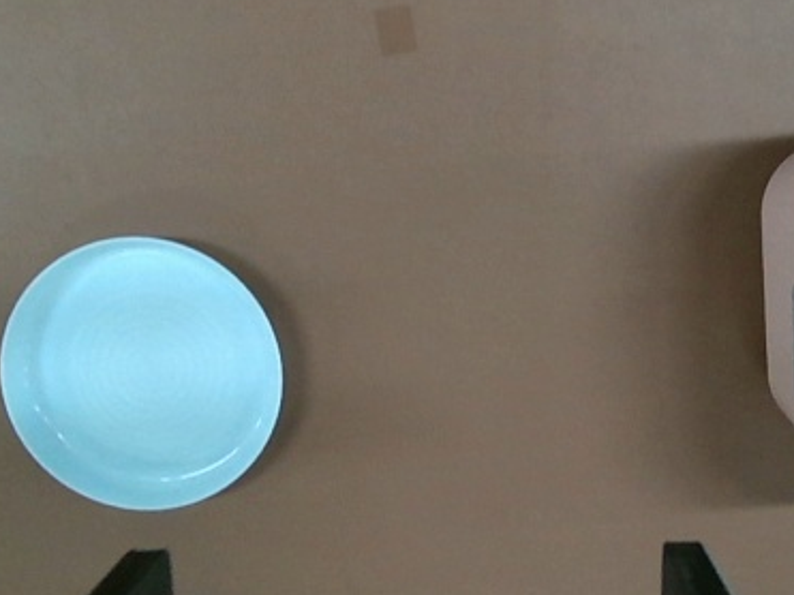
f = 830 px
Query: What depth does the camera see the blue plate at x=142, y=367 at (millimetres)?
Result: Maybe 560 millimetres.
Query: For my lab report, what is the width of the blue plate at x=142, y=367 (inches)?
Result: I'd say 7 inches.
